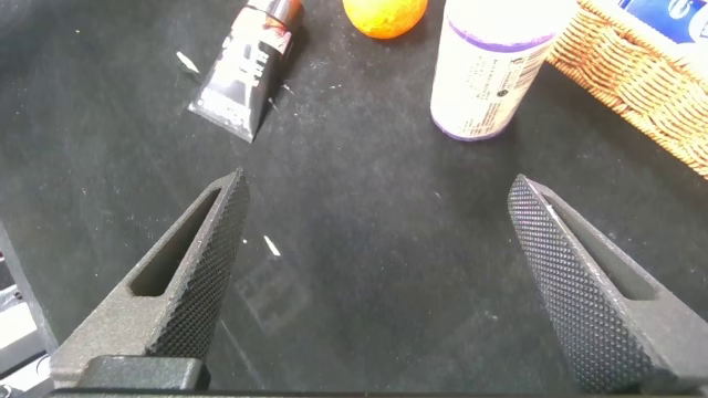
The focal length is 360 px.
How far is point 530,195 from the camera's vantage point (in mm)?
112

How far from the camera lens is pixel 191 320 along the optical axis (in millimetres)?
83

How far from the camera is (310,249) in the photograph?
280mm

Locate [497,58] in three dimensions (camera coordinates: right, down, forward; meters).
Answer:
(0.077, -0.077, 0.189)

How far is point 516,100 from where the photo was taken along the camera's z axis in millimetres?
235

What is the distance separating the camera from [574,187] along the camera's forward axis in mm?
261

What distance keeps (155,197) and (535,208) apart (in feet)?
1.015

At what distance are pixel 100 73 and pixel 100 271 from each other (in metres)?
0.204

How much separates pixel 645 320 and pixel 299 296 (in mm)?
228

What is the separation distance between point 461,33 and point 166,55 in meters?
0.302

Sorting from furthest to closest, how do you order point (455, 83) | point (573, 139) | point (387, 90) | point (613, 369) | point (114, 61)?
point (114, 61), point (387, 90), point (573, 139), point (455, 83), point (613, 369)

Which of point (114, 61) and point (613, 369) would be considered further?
point (114, 61)

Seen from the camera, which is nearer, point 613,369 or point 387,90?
point 613,369

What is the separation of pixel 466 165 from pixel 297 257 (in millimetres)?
150

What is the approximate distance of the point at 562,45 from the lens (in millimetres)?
271

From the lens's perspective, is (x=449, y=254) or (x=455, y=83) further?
(x=449, y=254)

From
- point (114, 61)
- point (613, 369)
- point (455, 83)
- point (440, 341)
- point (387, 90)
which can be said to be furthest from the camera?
point (114, 61)

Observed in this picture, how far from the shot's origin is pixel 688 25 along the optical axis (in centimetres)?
22.5

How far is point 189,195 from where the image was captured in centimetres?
31.1

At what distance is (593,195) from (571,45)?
112 mm

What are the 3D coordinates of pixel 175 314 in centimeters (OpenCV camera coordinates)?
(-3.7, 2.4, 7.5)

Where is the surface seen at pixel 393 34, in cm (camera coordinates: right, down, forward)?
(3.6, -14.5, 30.8)

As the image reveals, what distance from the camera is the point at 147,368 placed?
0.204 ft
